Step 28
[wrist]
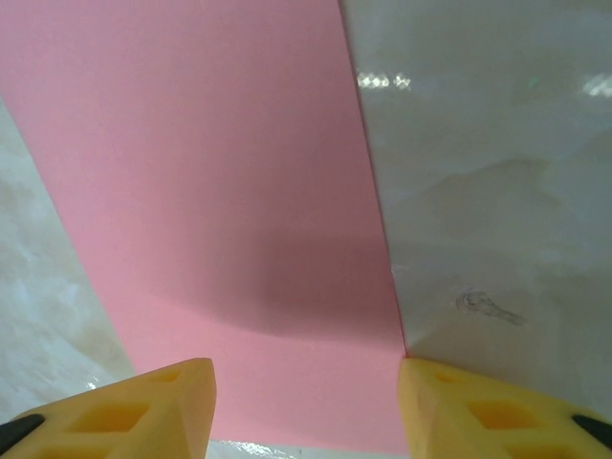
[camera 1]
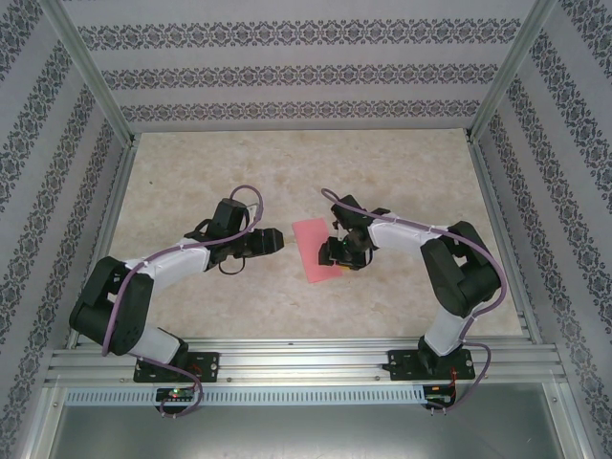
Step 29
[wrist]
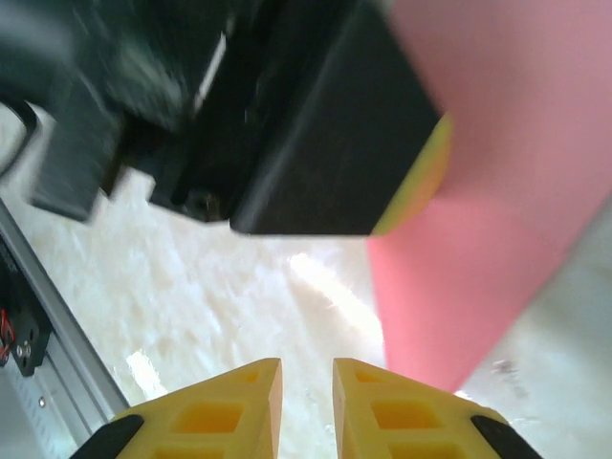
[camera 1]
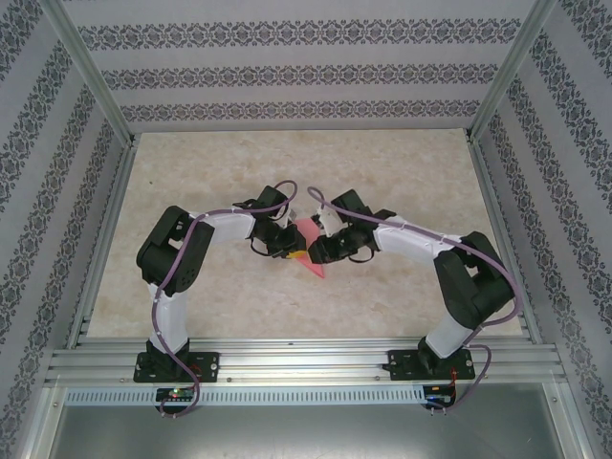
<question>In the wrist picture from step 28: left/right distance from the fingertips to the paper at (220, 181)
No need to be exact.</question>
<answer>Should be 21 mm left.</answer>
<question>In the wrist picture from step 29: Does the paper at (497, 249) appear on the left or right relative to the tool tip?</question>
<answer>Right, I think.</answer>
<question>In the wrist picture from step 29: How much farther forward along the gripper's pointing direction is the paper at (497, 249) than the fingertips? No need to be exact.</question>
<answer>40 mm from the fingertips.</answer>
